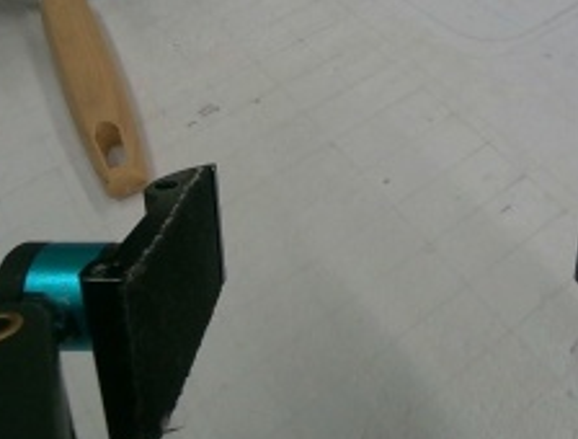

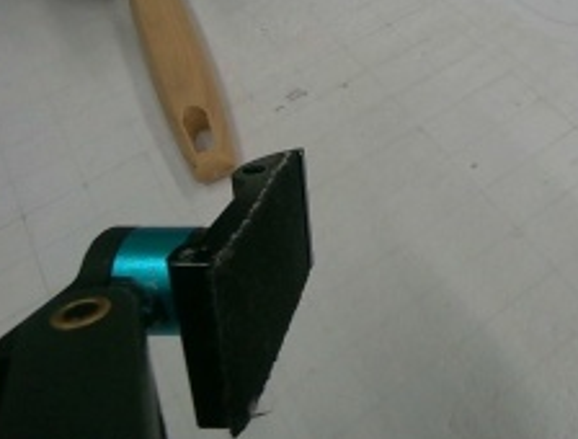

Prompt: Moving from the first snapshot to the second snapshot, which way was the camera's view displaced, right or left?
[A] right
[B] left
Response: [B] left

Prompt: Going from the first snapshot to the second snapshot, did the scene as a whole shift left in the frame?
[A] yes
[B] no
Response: [B] no

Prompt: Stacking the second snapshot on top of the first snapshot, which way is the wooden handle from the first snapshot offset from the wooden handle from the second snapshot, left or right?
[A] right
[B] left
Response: [B] left

